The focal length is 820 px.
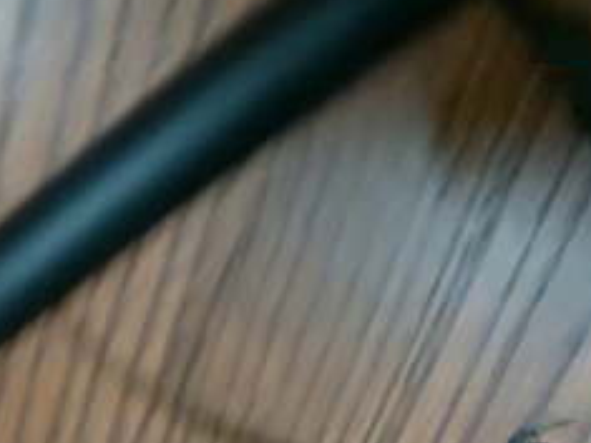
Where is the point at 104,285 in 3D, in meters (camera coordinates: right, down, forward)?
(-0.037, 0.013, 0.155)

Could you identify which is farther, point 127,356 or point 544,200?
point 127,356

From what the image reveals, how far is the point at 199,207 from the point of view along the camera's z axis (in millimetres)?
145

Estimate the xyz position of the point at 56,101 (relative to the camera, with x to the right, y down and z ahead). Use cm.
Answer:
(-4.2, -2.1, 13.8)

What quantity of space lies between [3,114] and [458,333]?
0.089m

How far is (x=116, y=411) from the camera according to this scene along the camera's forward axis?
0.169m

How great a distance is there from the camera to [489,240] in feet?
0.468

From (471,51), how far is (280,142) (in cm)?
3.2

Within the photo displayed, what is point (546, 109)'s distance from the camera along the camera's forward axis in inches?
5.19

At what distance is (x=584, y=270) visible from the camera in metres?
0.143

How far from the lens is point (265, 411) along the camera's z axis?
0.539 feet

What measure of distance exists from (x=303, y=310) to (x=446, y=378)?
1.09 inches

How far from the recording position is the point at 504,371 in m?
0.154

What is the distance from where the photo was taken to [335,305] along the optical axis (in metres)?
0.151

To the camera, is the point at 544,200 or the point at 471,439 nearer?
the point at 544,200

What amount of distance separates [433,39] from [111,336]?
82mm

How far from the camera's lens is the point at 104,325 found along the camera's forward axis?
160mm

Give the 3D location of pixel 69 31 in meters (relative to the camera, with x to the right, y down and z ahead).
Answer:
(-0.038, -0.032, 0.132)

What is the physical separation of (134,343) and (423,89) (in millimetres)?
73
